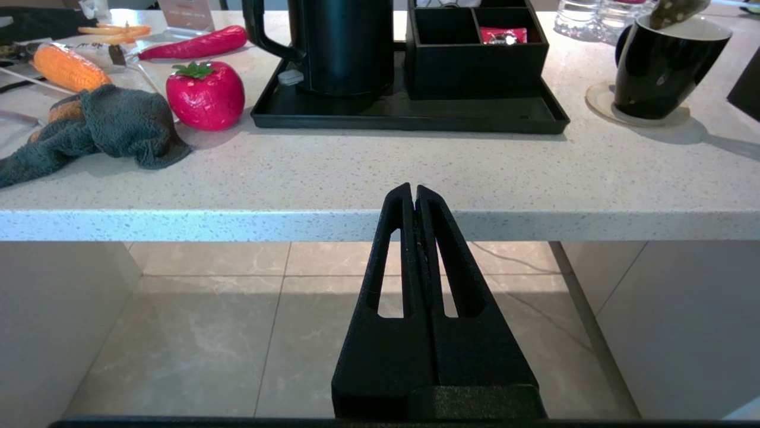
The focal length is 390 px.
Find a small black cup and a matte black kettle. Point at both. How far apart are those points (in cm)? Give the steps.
Small black cup: pixel (665, 66), depth ≈ 41.7 cm
Matte black kettle: pixel (341, 44), depth ≈ 46.4 cm
Difference in the image plane ≈ 35.9 cm
Depth difference = 46.4 - 41.7 = 4.7 cm
Straight-line distance = √(difference in the image plane² + depth difference²) = √(35.9² + 4.7²) = 36.2 cm
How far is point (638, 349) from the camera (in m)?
0.996
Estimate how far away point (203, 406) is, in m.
1.127
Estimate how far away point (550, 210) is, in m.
0.348
